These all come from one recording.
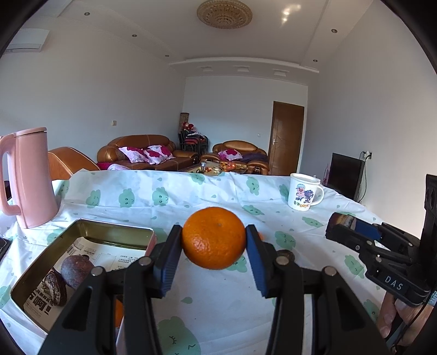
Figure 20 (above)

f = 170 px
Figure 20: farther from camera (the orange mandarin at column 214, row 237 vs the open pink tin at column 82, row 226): The open pink tin
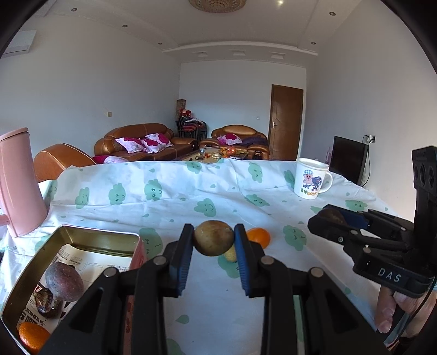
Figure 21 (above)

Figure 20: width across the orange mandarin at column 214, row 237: 4.2 cm
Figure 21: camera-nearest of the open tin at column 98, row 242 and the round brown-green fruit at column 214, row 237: The round brown-green fruit
